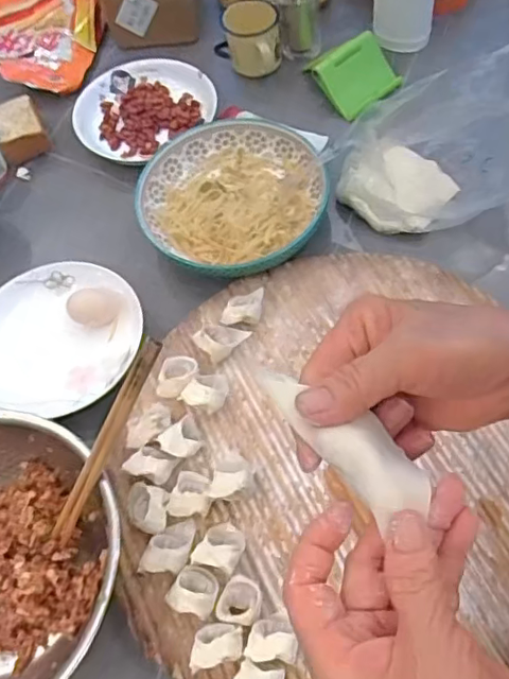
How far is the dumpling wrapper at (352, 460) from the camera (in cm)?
25.7
